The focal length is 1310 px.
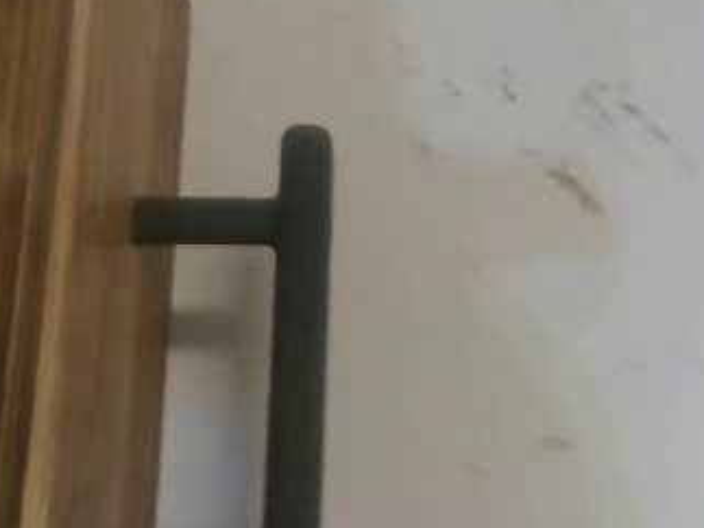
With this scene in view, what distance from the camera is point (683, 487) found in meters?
0.399

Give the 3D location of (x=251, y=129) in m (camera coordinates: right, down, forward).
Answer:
(-0.034, -0.045, 0.450)

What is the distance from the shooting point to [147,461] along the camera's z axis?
386 millimetres

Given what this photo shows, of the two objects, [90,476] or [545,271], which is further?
[545,271]

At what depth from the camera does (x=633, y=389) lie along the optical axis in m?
0.411

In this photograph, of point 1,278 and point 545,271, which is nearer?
point 1,278

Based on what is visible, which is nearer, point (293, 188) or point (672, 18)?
point (293, 188)

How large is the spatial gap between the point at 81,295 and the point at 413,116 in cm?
16.8

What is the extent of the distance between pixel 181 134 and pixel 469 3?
0.358ft

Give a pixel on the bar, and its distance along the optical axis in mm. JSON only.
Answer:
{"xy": [299, 358], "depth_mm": 343}

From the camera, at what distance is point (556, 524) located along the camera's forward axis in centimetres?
39.6

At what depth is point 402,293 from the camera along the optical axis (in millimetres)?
426

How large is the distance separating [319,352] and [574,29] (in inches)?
6.83

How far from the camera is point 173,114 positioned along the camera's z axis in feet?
1.423

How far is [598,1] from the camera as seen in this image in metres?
0.462

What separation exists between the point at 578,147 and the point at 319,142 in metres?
0.110

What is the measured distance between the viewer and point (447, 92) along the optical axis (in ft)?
1.483

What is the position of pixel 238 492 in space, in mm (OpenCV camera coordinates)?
(-35, 71, 405)
